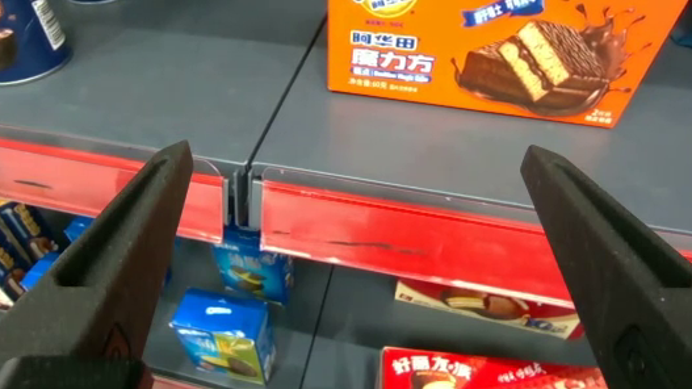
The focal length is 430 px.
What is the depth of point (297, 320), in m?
0.62
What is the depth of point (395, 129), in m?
0.27
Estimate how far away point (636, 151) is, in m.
0.25
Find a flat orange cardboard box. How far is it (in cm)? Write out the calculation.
Location: (516, 21)
Edge pixels: (328, 30), (670, 30)
Apparent span = 670 - 328 = 342 px
Actual span ≈ 18.7 cm
Depth = focal length × actual span / apparent span = 430 × 18.7 / 342 = 23.5 cm
